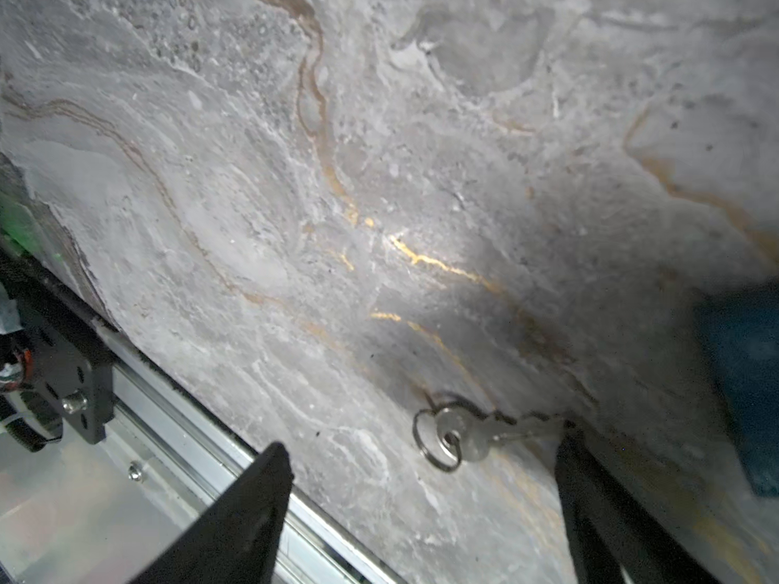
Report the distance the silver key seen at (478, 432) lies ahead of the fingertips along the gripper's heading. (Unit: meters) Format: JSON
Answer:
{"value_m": 0.011}
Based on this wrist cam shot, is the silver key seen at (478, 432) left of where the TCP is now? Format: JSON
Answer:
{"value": false}
